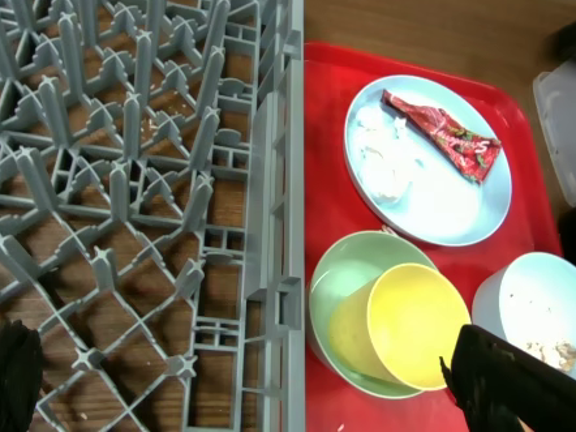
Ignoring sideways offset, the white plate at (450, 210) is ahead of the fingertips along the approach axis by 29.4 cm.
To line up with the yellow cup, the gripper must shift right.
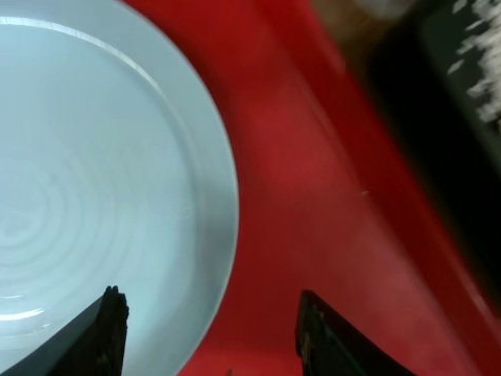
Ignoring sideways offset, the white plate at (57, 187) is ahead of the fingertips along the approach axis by 5.7 cm.
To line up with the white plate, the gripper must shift left.
